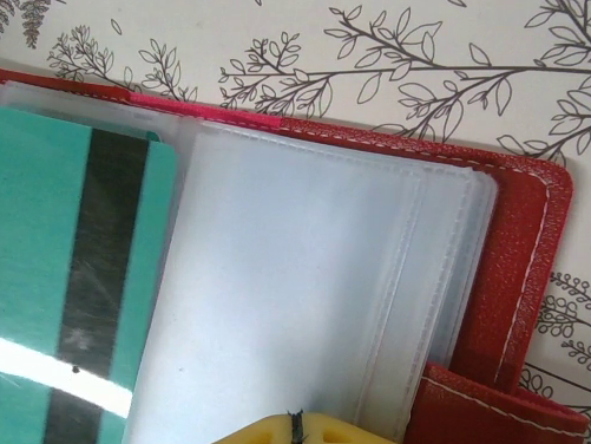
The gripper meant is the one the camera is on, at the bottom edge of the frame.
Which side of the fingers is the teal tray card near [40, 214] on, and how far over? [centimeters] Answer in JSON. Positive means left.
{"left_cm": 5.6}
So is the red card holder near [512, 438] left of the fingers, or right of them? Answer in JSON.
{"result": "right"}
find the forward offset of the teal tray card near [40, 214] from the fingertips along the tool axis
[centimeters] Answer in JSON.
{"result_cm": 2.6}
